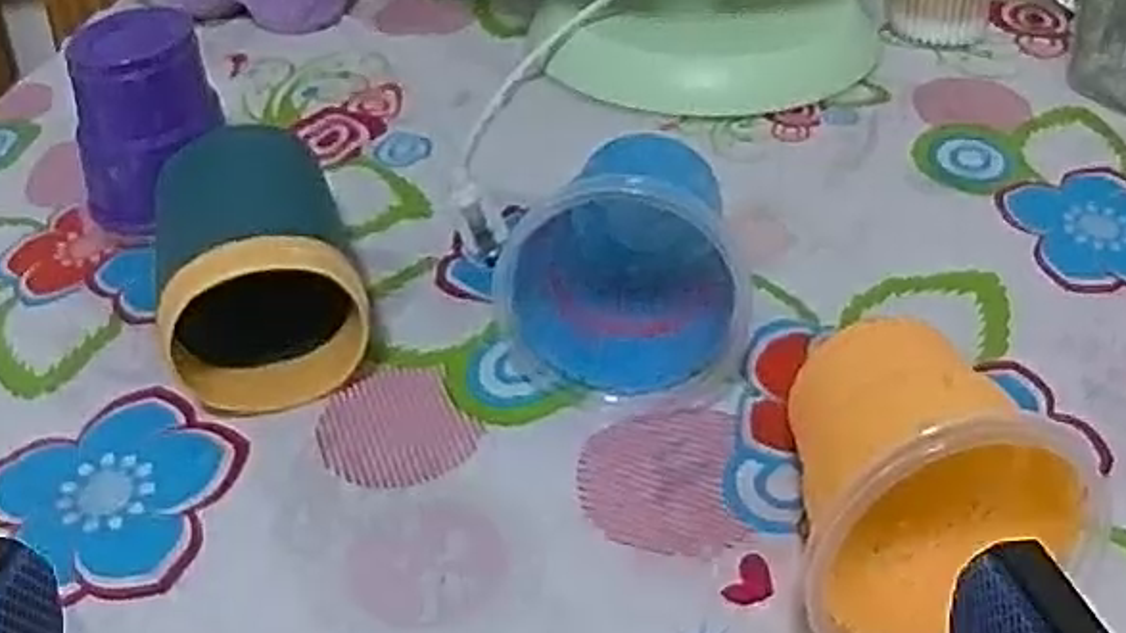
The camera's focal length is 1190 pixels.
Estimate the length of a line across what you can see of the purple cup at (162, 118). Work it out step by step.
Actual size ≈ 5.6 cm
Opposite edges: (80, 130), (218, 110)
Size in the image = √((218 − 80)² + (130 − 110)²) = 139 px
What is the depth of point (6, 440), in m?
0.369
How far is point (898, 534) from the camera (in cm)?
31.0
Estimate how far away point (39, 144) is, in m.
0.543
